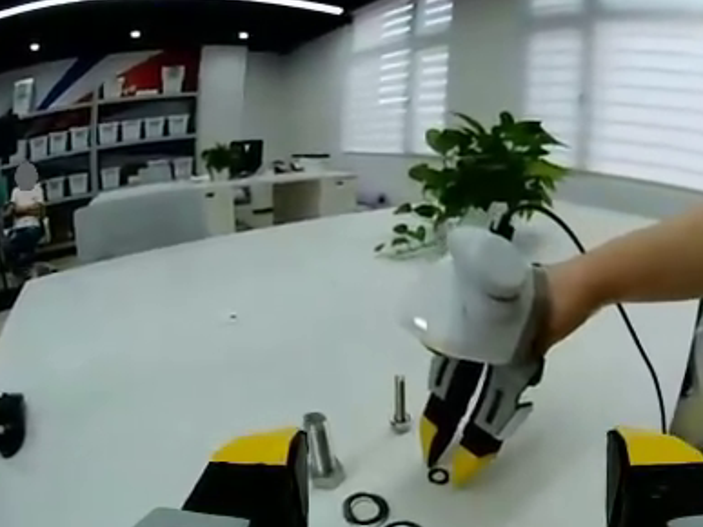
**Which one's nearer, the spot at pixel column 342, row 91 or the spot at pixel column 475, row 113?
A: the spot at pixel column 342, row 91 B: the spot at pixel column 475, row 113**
B: the spot at pixel column 475, row 113

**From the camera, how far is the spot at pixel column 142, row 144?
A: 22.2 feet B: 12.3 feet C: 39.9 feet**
B: 12.3 feet

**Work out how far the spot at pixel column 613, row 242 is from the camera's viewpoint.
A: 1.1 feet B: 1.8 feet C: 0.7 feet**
C: 0.7 feet

